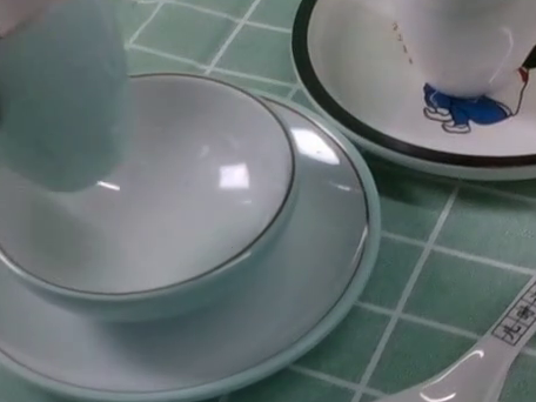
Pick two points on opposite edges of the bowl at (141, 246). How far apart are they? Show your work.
Actual size: about 12.2 cm
Edge pixels: (27, 283), (281, 121)
Size in pixels = sqrt((281 - 27)^2 + (283 - 121)^2) = 301 px
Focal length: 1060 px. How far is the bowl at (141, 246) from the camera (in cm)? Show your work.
Distance = focal length * actual size / size in pixels = 1060 * 12.2 / 301 = 43.0 cm
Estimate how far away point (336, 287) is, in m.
0.421
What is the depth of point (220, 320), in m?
0.420
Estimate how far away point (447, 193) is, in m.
0.470
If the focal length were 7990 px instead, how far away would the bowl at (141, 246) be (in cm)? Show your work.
Distance = focal length * actual size / size in pixels = 7990 * 12.2 / 301 = 323.8 cm
